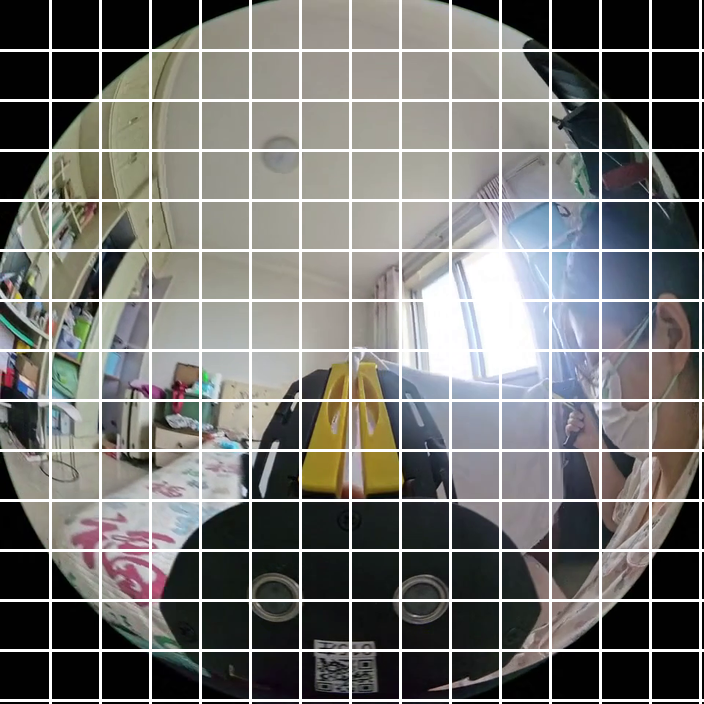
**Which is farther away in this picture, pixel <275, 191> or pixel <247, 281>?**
pixel <247, 281>

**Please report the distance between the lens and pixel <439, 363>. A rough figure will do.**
15 ft

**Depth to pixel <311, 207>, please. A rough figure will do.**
14 ft

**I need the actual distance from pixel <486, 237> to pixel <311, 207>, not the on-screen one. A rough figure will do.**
14 ft

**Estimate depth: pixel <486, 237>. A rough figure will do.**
13 ft

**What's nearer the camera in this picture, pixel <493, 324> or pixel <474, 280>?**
pixel <493, 324>

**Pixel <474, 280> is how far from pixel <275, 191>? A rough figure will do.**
17 ft

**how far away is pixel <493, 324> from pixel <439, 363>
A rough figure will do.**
5 ft

